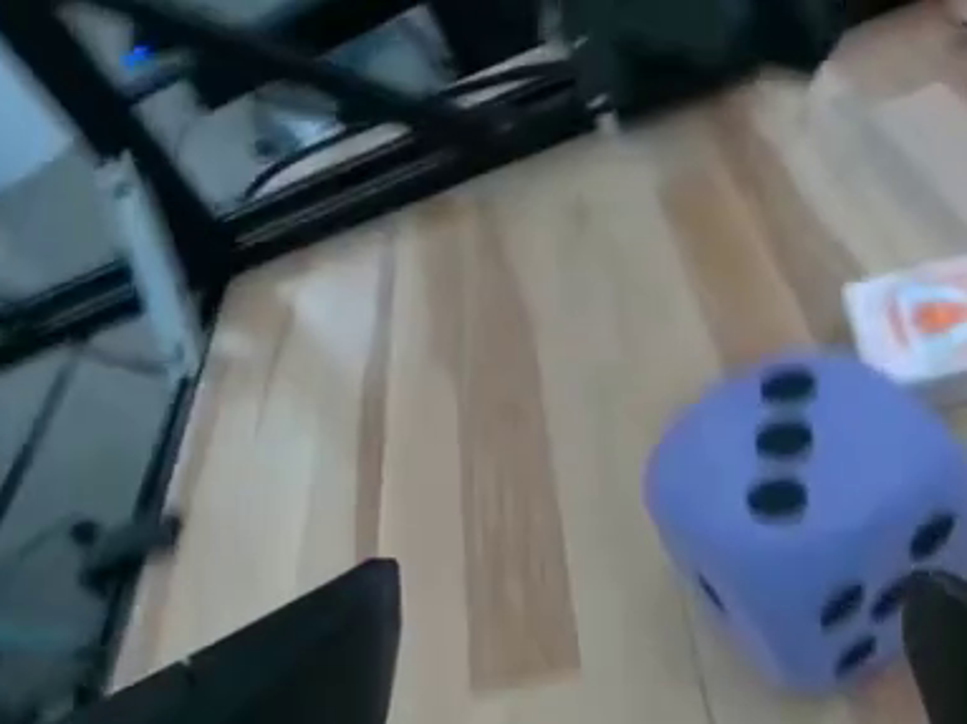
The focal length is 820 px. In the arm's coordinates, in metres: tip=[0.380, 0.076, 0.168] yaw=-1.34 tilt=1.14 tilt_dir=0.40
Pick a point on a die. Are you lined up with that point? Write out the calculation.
Die: pixel (806, 505)
Going straight down, the gripper lands: below the image
Offset right in the image ≈ 0.020 m
Offset up in the image ≈ 0.086 m
Image right, in the arm's axes = (cos(yaw), sin(yaw)) = (cos(-1.34), sin(-1.34)) = (0.229, -0.973)
Image up, in the arm's axes = (-sin(yaw), cos(yaw)) = (0.973, 0.229)
Move = offset right · image right + offset up · image up = 0.020 · (0.229, -0.973) + 0.086 · (0.973, 0.229) = (0.088, 0.000) m
New position = tip + move = (0.380, 0.076) + (0.088, 0.000) = (0.468, 0.076) m
Length of the move = √(0.088² + 0.000²) = 0.088 m
Lined up (within 0.02 m)? 0.088 ≥ 0.02, so no
